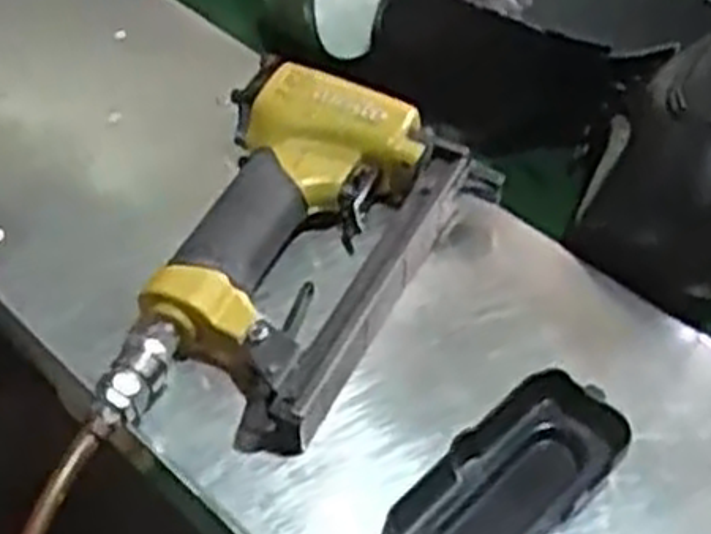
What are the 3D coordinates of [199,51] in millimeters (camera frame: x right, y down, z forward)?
(-136, -189, 1001)

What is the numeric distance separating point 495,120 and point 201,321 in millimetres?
239

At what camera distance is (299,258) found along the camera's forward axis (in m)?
0.599

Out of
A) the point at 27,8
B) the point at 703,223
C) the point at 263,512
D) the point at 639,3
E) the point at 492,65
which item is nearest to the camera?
the point at 263,512

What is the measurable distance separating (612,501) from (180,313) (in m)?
0.206

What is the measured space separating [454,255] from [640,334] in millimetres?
102

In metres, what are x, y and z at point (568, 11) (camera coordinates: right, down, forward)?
(0.147, -0.177, 0.798)

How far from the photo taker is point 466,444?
478mm

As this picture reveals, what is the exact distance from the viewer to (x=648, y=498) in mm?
482

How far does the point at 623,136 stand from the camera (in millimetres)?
625

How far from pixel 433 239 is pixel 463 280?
26mm

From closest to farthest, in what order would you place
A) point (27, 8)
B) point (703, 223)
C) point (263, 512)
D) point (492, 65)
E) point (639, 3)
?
1. point (263, 512)
2. point (703, 223)
3. point (492, 65)
4. point (639, 3)
5. point (27, 8)

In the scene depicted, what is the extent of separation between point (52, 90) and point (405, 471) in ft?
2.301

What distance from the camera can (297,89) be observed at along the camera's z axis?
1.964 ft

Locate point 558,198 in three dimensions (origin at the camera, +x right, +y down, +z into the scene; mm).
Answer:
(120, -41, 678)

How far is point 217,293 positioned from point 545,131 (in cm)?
24.6

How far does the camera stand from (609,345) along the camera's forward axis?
1.790 feet

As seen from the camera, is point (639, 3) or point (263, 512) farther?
point (639, 3)

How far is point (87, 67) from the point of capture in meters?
1.021

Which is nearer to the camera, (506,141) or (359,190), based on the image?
(359,190)

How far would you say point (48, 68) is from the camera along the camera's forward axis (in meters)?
1.039

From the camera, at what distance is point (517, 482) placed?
0.492 meters

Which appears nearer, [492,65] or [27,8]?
[492,65]
